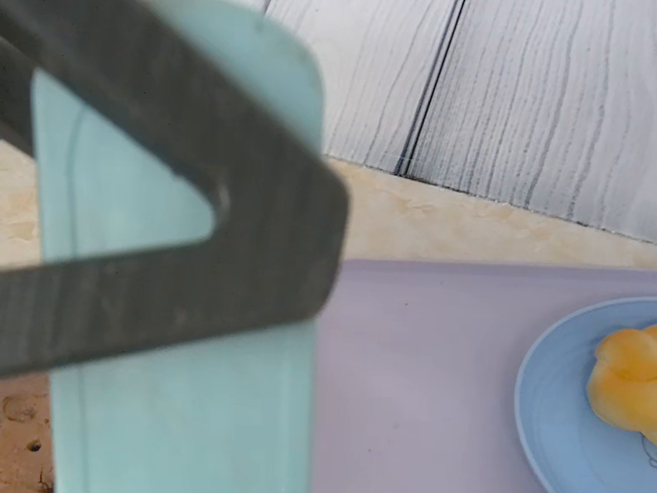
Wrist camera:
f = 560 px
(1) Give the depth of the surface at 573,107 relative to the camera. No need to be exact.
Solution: approximately 56 centimetres
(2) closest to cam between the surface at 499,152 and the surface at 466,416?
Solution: the surface at 466,416
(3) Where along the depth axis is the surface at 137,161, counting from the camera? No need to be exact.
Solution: approximately 6 centimetres
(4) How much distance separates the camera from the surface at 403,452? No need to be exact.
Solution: approximately 39 centimetres
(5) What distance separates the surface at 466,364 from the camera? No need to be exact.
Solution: approximately 44 centimetres
